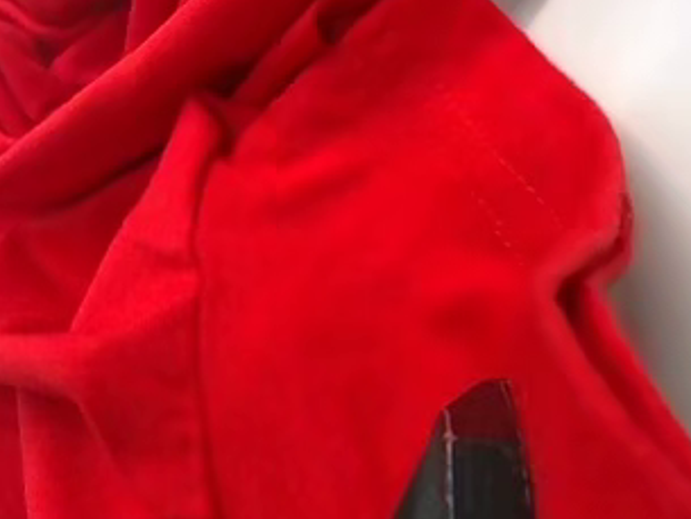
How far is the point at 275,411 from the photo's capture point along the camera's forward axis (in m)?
0.13

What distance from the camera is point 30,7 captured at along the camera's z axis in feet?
0.77

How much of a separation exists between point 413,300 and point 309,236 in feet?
0.09

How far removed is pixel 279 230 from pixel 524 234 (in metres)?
0.05

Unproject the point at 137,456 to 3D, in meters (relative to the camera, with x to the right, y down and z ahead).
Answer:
(-0.033, 0.031, 0.141)

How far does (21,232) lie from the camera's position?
0.679 ft

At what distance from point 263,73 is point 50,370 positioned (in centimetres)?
6.4

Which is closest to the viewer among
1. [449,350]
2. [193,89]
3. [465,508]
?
[465,508]

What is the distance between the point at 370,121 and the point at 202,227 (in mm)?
34

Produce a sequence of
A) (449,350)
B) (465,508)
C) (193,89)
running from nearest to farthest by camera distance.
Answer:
(465,508), (449,350), (193,89)

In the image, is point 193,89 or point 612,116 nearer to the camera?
point 612,116

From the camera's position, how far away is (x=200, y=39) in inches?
6.57

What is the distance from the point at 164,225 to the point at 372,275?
0.04m

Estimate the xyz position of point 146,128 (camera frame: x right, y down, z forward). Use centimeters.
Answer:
(-3.9, -2.5, 18.2)

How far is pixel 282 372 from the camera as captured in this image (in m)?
0.13

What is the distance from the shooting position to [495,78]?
0.441 ft

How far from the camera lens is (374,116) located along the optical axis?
5.82 inches

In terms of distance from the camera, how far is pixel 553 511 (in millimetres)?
66

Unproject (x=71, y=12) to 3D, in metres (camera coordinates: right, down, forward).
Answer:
(-0.066, -0.059, 0.228)

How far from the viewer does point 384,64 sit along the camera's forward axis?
150 millimetres

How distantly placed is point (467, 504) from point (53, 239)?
0.16 m

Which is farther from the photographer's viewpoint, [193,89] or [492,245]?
[193,89]

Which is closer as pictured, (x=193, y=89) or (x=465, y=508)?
(x=465, y=508)
